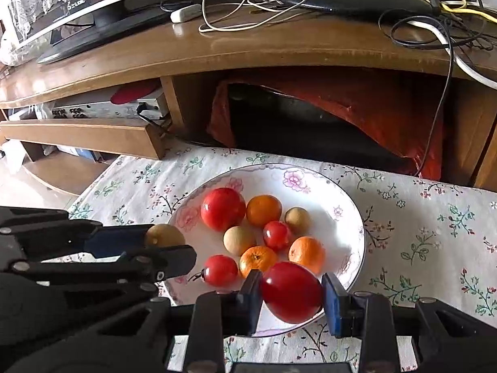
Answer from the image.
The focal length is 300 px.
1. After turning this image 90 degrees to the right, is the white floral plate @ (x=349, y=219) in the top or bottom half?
Bottom
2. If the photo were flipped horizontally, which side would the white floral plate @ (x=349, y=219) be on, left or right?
Left
